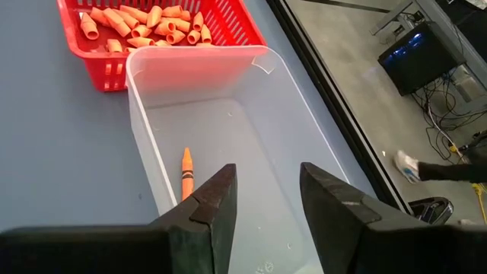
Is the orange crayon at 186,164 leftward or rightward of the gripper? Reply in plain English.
In the photo, the orange crayon at 186,164 is found to the left of the gripper.
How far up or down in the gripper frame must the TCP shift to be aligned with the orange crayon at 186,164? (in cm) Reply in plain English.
The TCP, moving up or down in gripper coordinates to center on the orange crayon at 186,164, needs to go 3.1 centimetres down.
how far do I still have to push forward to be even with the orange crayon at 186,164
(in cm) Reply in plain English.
Measured along the approach axis, the fingertips are short of the orange crayon at 186,164 by 7.6 centimetres.
